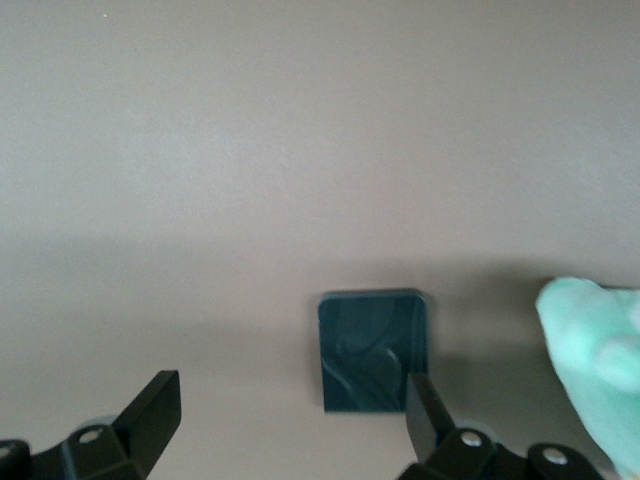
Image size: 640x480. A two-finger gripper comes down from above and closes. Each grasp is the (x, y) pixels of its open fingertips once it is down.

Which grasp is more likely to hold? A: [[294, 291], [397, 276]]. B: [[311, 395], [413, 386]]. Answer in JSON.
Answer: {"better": "B", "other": "slips"}

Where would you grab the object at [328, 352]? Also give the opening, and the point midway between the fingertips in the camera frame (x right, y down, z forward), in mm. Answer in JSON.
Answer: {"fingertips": [[308, 350], [438, 352]], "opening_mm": 90, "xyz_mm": [35, 77, 270]}

